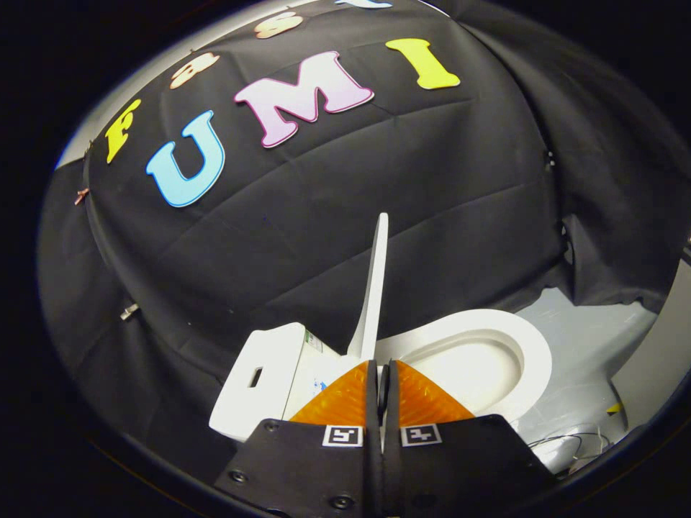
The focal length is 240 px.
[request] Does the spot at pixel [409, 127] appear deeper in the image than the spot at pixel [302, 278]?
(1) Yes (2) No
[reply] (2)
